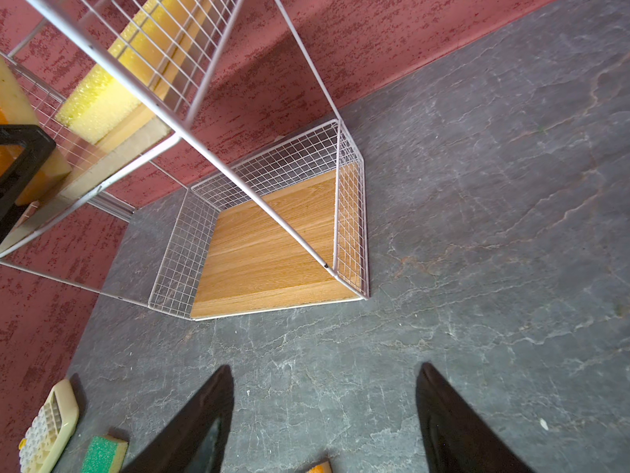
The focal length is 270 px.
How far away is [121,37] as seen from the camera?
0.471ft

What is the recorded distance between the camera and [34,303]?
625 mm

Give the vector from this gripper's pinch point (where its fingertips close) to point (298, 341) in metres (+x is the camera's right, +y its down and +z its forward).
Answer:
(-0.021, 0.073, 0.234)

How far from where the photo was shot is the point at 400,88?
16.39 inches

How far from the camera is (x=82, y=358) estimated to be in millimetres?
588

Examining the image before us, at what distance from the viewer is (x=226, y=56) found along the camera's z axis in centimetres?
43.3

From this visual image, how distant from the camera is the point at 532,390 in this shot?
205 mm

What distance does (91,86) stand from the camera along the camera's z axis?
0.495 ft

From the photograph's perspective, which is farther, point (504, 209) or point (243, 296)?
point (243, 296)

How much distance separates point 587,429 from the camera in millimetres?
183

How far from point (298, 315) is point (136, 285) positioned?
45.1cm

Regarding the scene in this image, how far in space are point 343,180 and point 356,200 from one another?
4.2 centimetres

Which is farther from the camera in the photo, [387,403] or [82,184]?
[387,403]

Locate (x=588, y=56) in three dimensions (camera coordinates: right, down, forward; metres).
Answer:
(0.301, -0.186, 0.281)

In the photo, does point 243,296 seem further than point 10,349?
No

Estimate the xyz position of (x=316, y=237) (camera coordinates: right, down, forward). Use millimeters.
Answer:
(3, 1, 365)

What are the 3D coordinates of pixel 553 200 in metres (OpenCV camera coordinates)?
(0.227, -0.032, 0.246)

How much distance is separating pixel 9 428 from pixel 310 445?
699mm

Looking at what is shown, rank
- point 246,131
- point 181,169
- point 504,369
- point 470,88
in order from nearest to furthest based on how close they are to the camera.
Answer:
1. point 504,369
2. point 470,88
3. point 246,131
4. point 181,169

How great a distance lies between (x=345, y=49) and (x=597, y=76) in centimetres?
31.5

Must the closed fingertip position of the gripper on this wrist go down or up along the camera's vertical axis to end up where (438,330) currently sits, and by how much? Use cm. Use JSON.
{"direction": "down", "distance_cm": 3.7}

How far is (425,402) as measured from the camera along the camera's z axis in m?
0.086

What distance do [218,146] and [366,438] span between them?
574mm

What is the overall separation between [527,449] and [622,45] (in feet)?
1.251

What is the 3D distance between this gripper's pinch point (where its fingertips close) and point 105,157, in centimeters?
14.9

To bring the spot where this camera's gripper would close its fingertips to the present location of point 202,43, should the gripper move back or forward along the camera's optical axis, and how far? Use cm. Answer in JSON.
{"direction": "forward", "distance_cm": 5.4}

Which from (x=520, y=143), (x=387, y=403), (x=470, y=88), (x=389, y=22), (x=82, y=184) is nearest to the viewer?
(x=82, y=184)
